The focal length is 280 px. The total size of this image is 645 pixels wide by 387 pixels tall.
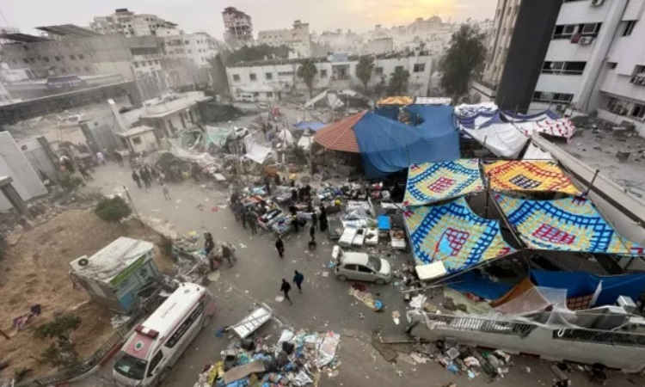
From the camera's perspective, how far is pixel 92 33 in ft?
156

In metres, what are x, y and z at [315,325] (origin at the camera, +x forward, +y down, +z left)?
(9.38, 4.47, 0.25)

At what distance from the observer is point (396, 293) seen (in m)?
10.4

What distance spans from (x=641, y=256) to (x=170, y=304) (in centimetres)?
1428

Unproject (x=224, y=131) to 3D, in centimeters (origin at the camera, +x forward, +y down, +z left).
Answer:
(2373, -534, 843)

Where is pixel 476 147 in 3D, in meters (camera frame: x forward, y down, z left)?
(21.16, -3.51, -11.72)

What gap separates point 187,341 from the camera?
28.3 feet

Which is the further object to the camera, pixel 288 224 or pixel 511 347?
pixel 288 224

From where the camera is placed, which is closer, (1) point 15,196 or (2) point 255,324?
(2) point 255,324

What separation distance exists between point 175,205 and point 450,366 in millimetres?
15827

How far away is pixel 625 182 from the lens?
1307 cm

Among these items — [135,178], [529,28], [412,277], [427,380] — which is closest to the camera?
[427,380]

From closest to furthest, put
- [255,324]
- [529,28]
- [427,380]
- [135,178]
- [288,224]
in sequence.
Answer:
[427,380] < [255,324] < [288,224] < [135,178] < [529,28]

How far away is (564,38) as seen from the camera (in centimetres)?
2342

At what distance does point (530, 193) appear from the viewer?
39.0 ft

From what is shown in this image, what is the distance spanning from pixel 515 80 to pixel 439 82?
605 inches

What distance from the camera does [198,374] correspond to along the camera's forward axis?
26.6 ft

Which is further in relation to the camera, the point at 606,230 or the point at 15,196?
the point at 15,196

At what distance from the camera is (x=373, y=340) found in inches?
348

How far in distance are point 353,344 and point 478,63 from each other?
124 feet

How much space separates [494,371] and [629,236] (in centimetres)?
747

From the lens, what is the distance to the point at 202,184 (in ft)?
61.8

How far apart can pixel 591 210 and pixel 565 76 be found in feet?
70.4
